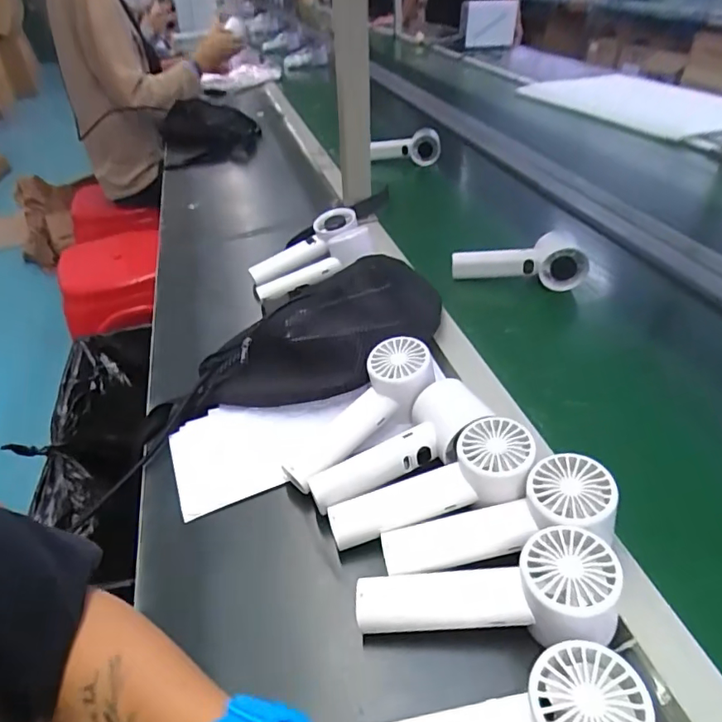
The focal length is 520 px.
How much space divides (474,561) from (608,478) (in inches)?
3.93

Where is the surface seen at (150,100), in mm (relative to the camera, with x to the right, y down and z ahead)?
(-563, -696, 1393)

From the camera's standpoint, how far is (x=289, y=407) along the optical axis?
0.49 m

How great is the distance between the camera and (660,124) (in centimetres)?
125.8

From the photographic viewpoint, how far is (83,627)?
268 mm

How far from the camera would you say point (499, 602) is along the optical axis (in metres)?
0.32

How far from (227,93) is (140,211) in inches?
18.80

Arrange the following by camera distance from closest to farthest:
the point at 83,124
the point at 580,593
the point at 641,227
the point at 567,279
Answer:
the point at 580,593 < the point at 567,279 < the point at 641,227 < the point at 83,124

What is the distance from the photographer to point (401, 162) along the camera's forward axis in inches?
41.77

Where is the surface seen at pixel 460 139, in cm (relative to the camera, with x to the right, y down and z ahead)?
(20.4, -45.2, 106.4)

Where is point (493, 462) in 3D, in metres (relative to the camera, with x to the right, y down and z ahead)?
(0.092, 0.070, 0.362)

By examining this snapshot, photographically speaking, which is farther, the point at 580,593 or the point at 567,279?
the point at 567,279

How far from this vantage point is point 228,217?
956 millimetres

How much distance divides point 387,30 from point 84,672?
237.3 cm

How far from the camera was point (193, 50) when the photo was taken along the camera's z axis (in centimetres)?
157.0

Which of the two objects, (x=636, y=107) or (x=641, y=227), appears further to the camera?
(x=636, y=107)

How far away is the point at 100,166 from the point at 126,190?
112mm

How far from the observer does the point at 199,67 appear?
1572 millimetres

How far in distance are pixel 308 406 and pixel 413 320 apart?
129mm

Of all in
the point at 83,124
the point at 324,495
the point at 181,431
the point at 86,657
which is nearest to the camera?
the point at 86,657

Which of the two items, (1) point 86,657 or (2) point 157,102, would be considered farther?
(2) point 157,102

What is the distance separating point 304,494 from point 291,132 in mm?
1037

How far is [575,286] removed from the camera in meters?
0.63
